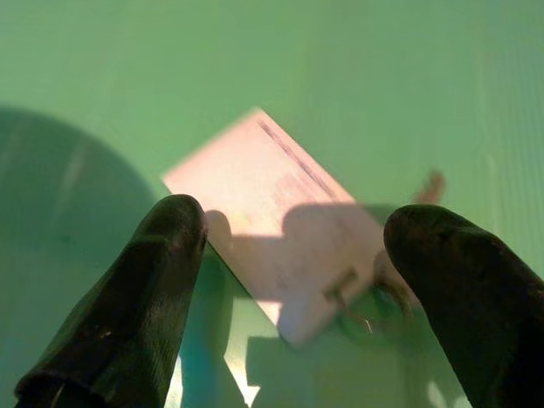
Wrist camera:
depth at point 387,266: 0.115 m
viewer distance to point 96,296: 0.062 m
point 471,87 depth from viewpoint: 0.151 m
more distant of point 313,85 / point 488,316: point 313,85
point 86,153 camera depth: 0.145 m
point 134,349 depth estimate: 0.059 m
